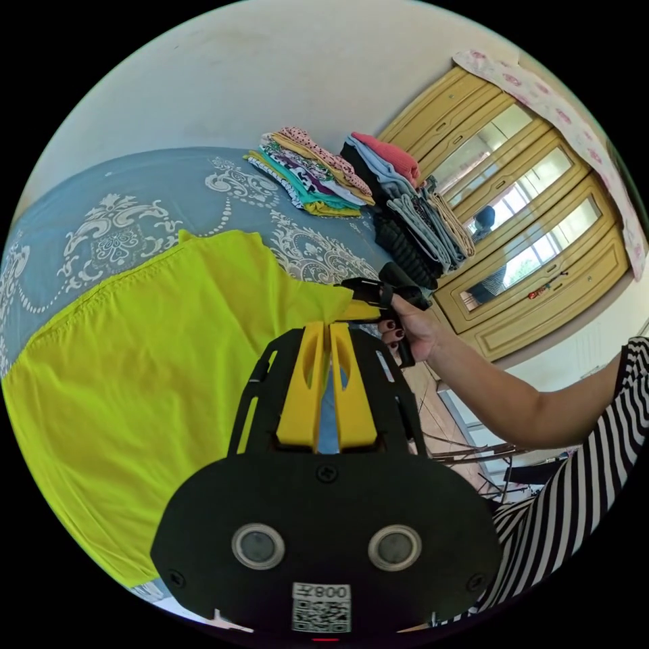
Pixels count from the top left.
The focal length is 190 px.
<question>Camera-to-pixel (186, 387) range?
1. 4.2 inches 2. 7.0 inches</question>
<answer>2</answer>
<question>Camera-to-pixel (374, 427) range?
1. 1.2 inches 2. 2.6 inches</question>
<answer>2</answer>
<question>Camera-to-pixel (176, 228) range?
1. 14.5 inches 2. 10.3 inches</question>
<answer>2</answer>
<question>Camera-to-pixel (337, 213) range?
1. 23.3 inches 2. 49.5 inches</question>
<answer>1</answer>
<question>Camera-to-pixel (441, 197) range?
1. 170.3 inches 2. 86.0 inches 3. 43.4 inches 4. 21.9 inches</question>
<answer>4</answer>
